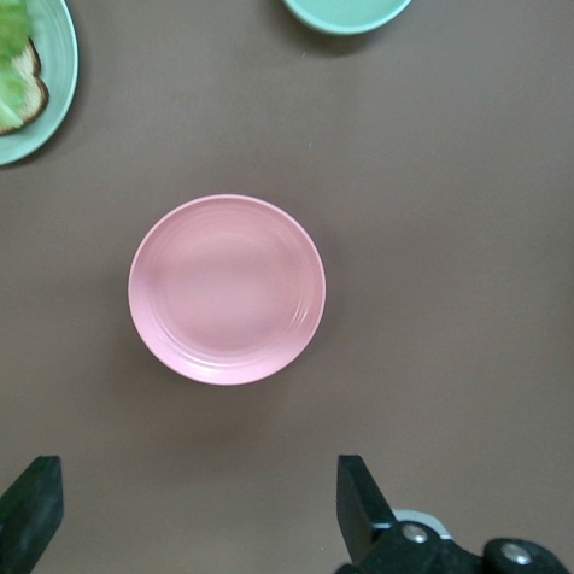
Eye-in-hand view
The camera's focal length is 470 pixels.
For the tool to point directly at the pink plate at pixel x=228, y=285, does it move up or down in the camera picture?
Up

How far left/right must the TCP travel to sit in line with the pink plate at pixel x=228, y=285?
0.8 centimeters right

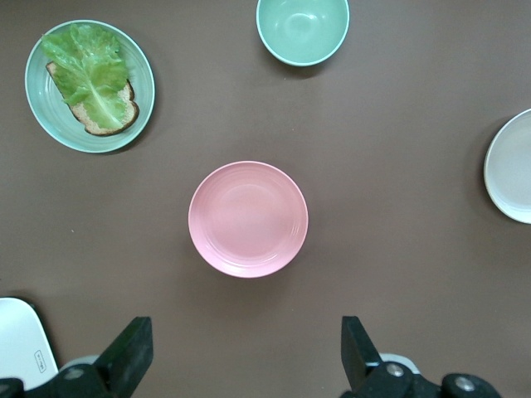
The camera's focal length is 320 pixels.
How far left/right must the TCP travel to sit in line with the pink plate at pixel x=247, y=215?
2.5 centimeters left

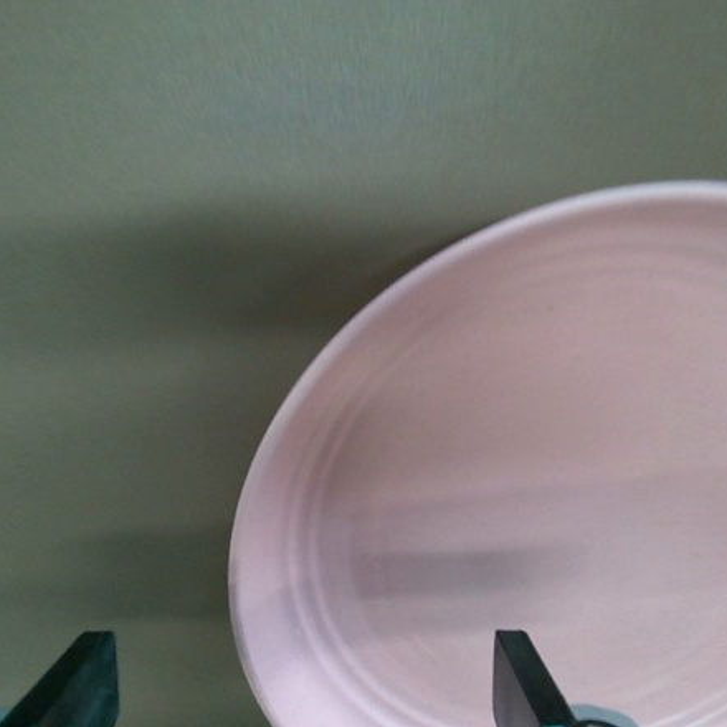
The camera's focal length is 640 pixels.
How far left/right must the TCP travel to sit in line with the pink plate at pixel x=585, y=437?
7.5 centimeters right

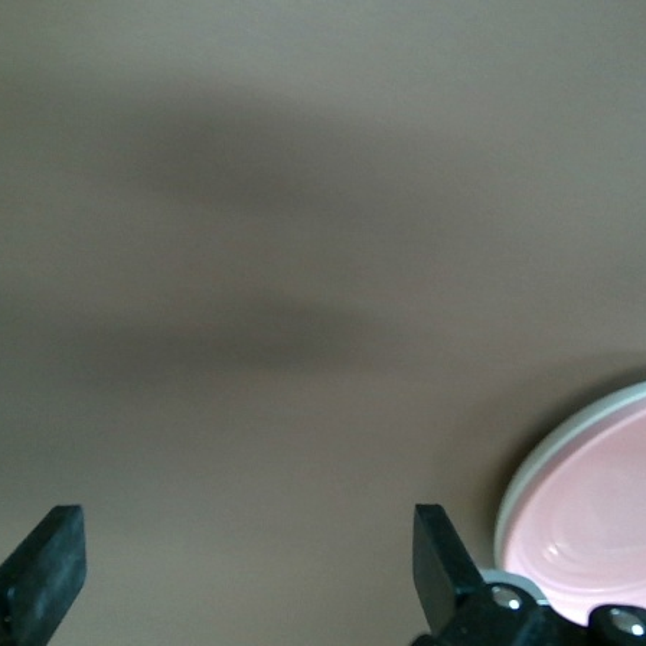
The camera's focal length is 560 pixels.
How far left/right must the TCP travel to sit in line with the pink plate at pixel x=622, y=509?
21.7 centimeters right

